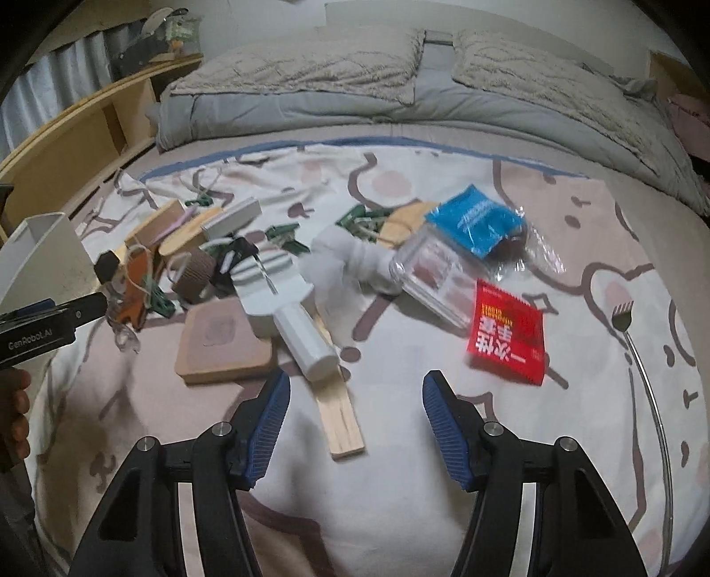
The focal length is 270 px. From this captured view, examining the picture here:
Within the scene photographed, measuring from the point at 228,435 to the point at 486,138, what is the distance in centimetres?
64.4

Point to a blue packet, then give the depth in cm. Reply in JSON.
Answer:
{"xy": [474, 222], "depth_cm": 19.7}

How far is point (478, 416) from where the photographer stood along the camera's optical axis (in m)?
0.079

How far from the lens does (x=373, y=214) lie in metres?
0.237

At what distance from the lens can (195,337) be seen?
16.9 centimetres

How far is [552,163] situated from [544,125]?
6.70 inches

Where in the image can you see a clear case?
(434, 275)

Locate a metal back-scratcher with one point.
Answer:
(648, 389)

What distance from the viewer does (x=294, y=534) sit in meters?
0.101

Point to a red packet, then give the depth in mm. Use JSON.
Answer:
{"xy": [506, 337], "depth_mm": 151}

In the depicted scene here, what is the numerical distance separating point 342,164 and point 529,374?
0.986 feet

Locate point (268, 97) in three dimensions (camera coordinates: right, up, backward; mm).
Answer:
(-223, 516, -512)

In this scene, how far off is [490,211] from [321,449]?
8.35 inches

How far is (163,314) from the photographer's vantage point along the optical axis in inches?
7.78

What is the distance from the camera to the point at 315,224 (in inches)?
10.04

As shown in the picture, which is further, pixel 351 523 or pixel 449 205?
pixel 449 205

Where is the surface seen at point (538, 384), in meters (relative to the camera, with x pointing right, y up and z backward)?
(0.116, -0.051, -0.143)

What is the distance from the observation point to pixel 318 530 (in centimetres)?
10.3

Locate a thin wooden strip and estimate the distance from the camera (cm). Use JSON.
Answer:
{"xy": [339, 416], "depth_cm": 13.8}

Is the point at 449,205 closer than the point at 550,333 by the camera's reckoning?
No

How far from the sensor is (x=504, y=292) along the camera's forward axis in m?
0.178

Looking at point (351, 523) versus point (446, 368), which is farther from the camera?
point (446, 368)
